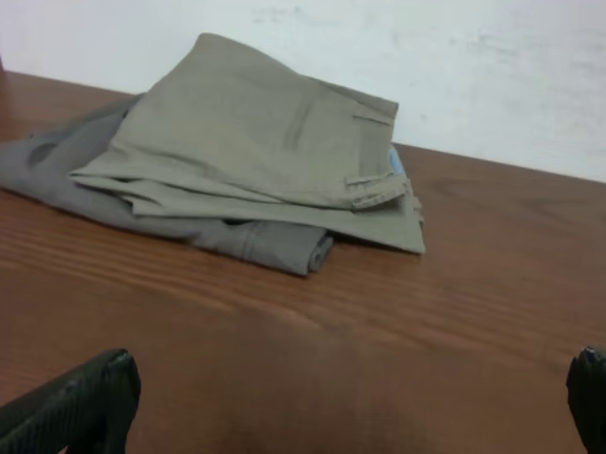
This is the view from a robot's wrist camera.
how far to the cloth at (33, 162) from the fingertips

The cloth at (33, 162) is 409 mm away.

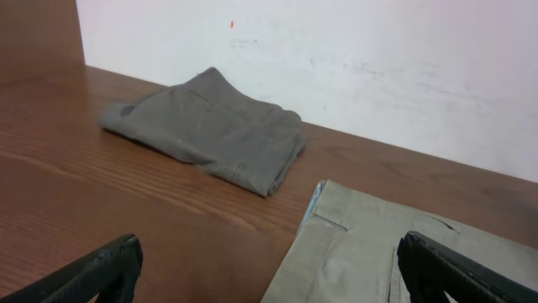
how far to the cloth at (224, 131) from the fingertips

The cloth at (224, 131) is 364 mm away.

